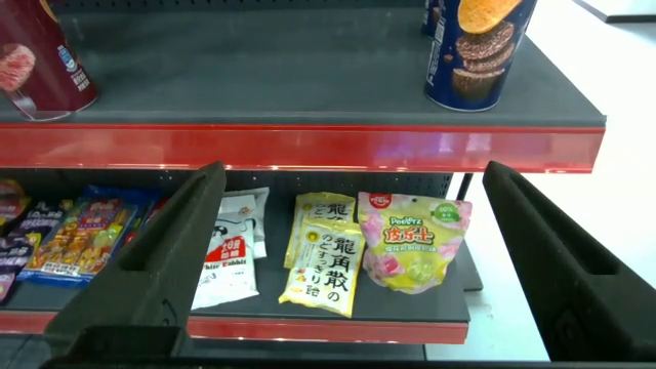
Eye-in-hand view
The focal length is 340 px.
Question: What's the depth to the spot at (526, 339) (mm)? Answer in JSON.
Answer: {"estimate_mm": 1167}

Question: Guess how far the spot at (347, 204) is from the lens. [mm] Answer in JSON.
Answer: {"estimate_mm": 758}

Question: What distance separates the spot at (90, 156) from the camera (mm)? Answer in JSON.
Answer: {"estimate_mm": 300}

